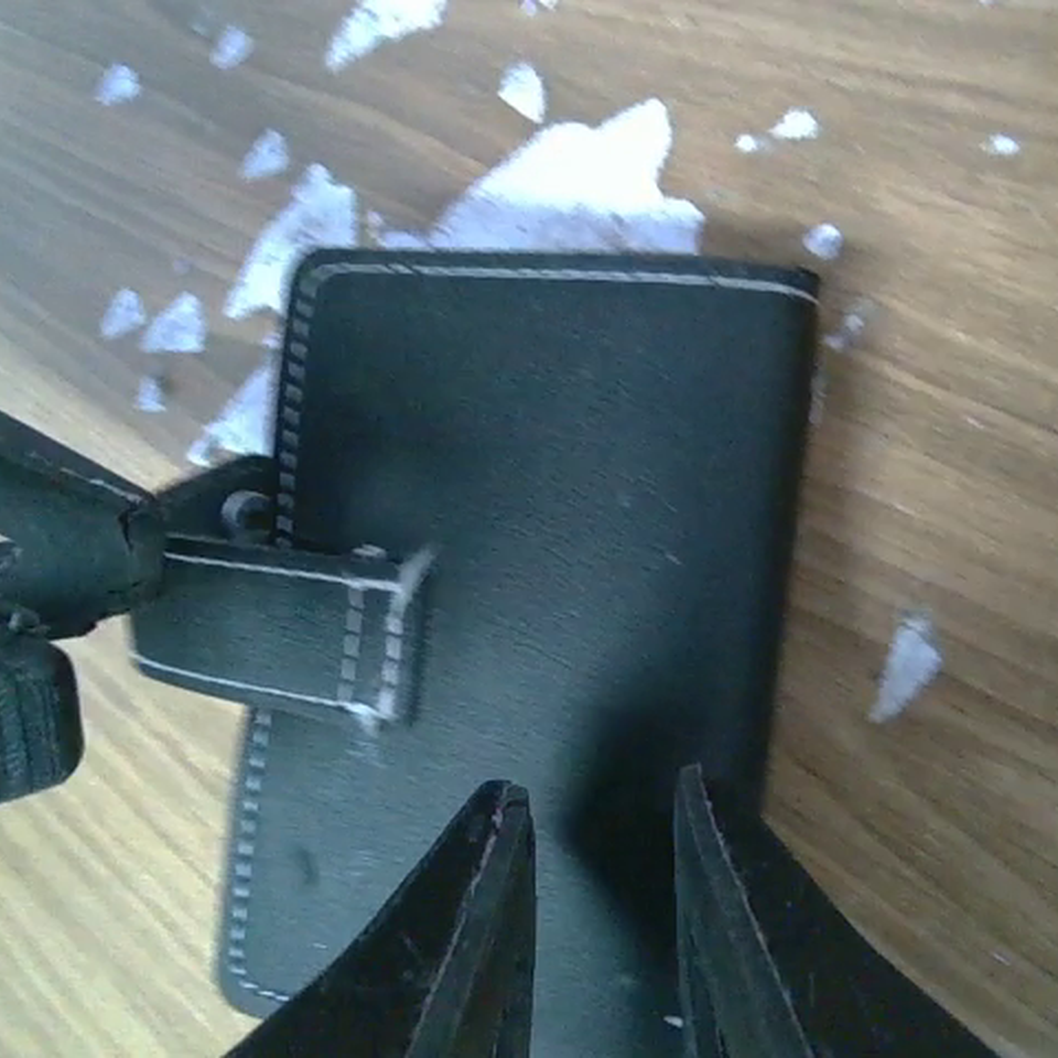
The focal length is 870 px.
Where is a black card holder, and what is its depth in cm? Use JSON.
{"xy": [536, 441], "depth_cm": 10.8}
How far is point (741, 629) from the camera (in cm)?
10.1
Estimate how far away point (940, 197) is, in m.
0.113
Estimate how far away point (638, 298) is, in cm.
10.5
